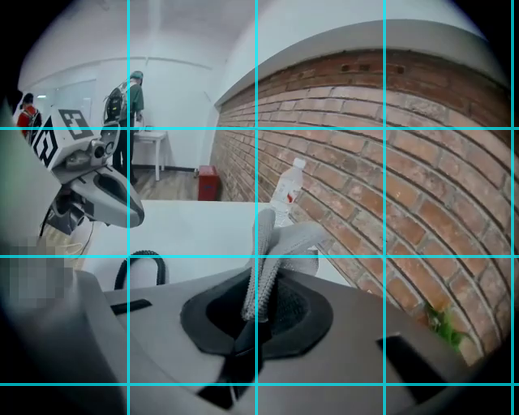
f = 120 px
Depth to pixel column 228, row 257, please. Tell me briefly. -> Approximately 0.26 meters.
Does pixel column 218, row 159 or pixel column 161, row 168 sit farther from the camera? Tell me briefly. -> Pixel column 161, row 168 is deeper.
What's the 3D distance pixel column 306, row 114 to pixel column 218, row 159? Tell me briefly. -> Just about 1.47 meters.
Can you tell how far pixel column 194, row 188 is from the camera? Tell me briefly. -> It's about 1.91 meters away.
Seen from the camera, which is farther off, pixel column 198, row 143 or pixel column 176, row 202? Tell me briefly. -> That would be pixel column 198, row 143.
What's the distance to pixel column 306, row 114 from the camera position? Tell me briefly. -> Its depth is about 0.41 meters.
